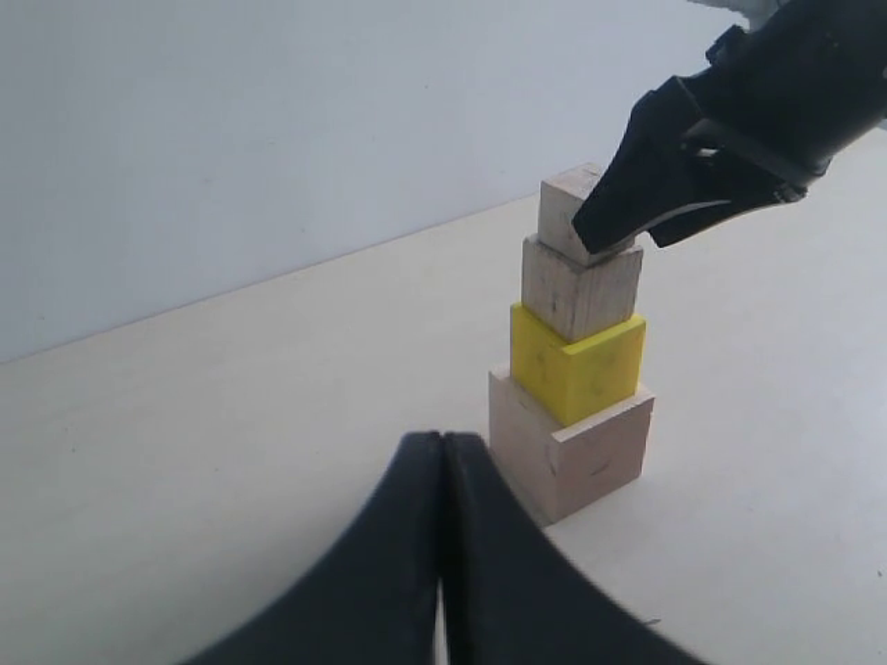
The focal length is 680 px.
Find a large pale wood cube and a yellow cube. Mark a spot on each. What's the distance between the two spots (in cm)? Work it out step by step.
Large pale wood cube: at (559, 470), depth: about 39.9 cm
Yellow cube: at (577, 380), depth: about 37.6 cm
Offset across the image: about 5.5 cm
Depth offset = 39.9 - 37.6 = 2.3 cm
Total distance = sqrt(offset across the image^2 + depth offset^2) = sqrt(5.5^2 + 2.3^2) = 6.0 cm
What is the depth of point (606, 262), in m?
0.349
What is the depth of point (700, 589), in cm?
39.3
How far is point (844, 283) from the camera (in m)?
0.627
